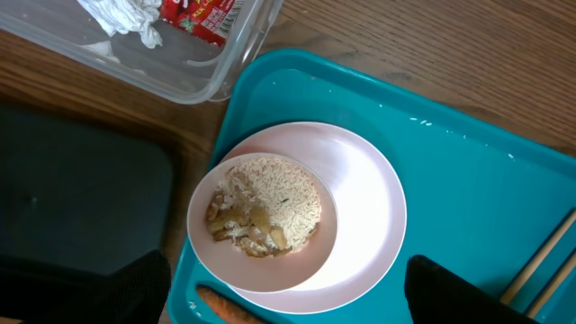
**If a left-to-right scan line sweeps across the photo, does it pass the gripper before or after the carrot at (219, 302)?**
after

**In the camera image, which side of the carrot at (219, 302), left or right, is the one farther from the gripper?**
left

